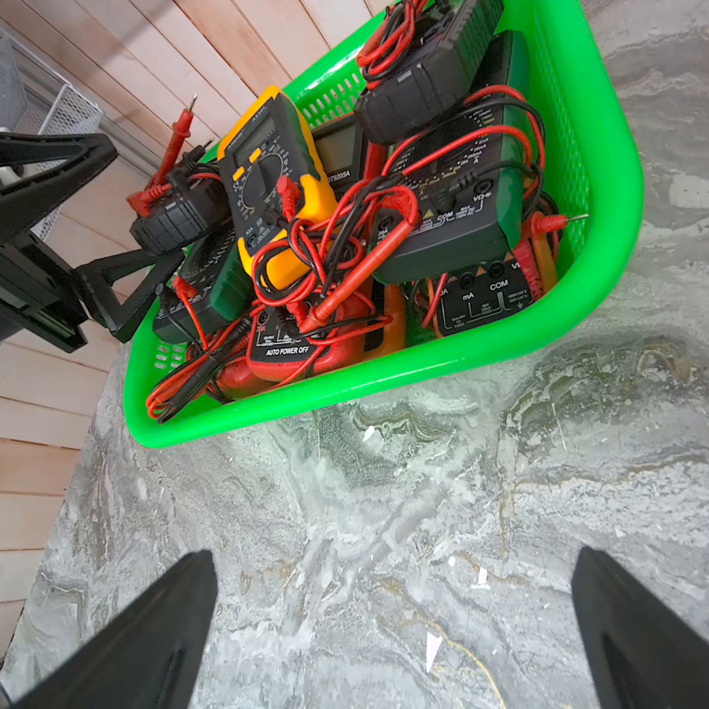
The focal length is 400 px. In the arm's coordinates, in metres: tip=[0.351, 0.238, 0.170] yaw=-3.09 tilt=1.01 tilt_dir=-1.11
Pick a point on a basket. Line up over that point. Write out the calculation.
Basket: at (595, 183)
Going straight down, the gripper lands at: (554, 558)
Offset right in the image ≈ 0.060 m
Offset up in the image ≈ 0.138 m
Image right, in the arm's axes = (cos(yaw), sin(yaw)) = (cos(-3.09), sin(-3.09)) = (-0.999, -0.052)
Image up, in the arm's axes = (-sin(yaw), cos(yaw)) = (0.052, -0.999)
Move = offset right × image right + offset up × image up = 0.060 × (-0.999, -0.052) + 0.138 × (0.052, -0.999) = (-0.053, -0.141) m
Goal = tip + move = (0.351, 0.238) + (-0.053, -0.141) = (0.298, 0.097) m
Distance to move = √((-0.053)² + (-0.141)²) = 0.151 m
Lined up already (within 0.02 m)? 0.151 ≥ 0.02, so no
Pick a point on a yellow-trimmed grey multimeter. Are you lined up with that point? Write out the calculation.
Yellow-trimmed grey multimeter: at (264, 151)
Going straight down, the gripper lands at: (554, 558)
Offset right in the image ≈ -0.120 m
Offset up in the image ≈ 0.229 m
Image right, in the arm's axes = (cos(yaw), sin(yaw)) = (cos(-3.09), sin(-3.09)) = (-0.999, -0.052)
Image up, in the arm's axes = (-sin(yaw), cos(yaw)) = (0.052, -0.999)
Move = offset right × image right + offset up × image up = -0.120 × (-0.999, -0.052) + 0.229 × (0.052, -0.999) = (0.132, -0.223) m
Goal = tip + move = (0.351, 0.238) + (0.132, -0.223) = (0.483, 0.015) m
Distance to move = √(0.132² + (-0.223)²) = 0.259 m
Lined up (within 0.02 m)? 0.259 ≥ 0.02, so no
